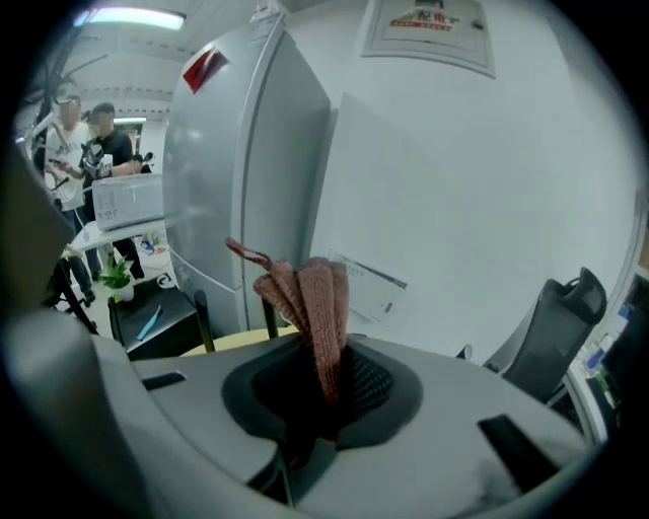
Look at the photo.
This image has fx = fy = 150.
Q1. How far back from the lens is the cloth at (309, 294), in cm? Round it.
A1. 9 cm

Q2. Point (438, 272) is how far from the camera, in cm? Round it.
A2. 42 cm

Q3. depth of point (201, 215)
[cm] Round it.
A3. 38 cm

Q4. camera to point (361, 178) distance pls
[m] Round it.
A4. 0.46 m

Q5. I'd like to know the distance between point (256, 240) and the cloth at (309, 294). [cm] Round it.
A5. 46 cm

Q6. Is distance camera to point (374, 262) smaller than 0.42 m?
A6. no

